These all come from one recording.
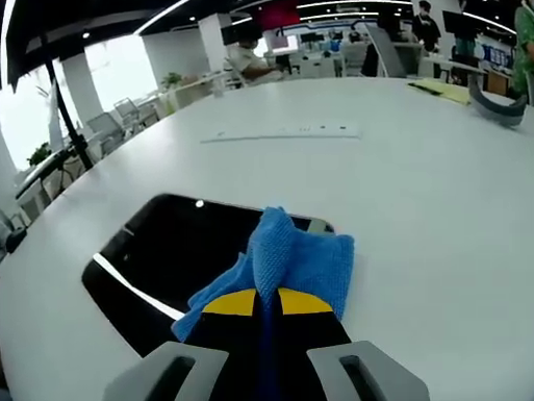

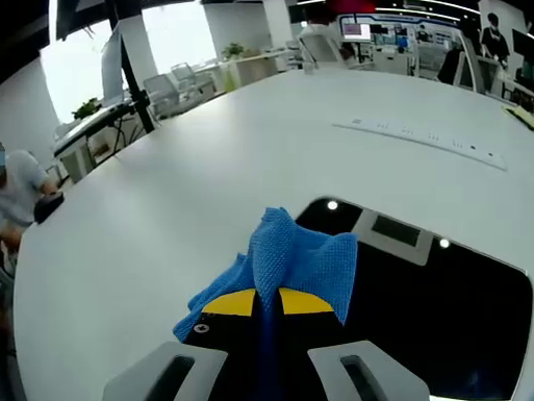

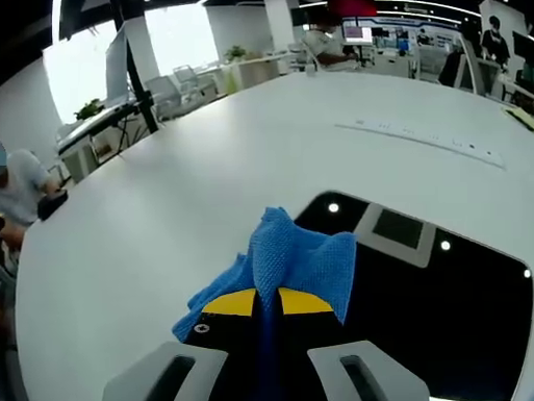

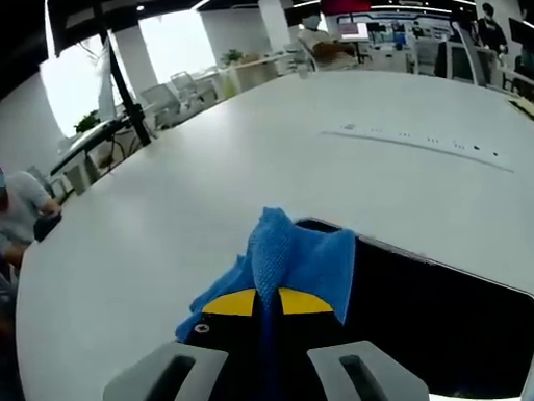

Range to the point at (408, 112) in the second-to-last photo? 35 centimeters
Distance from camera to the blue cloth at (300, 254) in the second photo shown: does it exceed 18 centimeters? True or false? false
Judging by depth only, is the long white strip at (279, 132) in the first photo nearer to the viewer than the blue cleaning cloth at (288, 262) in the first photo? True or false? false
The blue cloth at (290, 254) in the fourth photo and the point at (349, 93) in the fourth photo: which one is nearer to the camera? the blue cloth at (290, 254) in the fourth photo
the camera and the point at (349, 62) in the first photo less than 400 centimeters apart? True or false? true
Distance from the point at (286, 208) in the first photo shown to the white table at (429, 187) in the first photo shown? 15 centimeters
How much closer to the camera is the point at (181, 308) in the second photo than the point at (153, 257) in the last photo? 5 centimeters
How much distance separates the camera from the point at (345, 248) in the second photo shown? 12 centimeters
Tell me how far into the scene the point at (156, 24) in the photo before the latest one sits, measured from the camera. 300 centimeters
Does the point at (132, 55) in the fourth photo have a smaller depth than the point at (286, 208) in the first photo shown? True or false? false
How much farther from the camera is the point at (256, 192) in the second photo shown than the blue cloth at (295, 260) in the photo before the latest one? 10 centimeters
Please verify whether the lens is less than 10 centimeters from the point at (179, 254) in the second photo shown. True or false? false
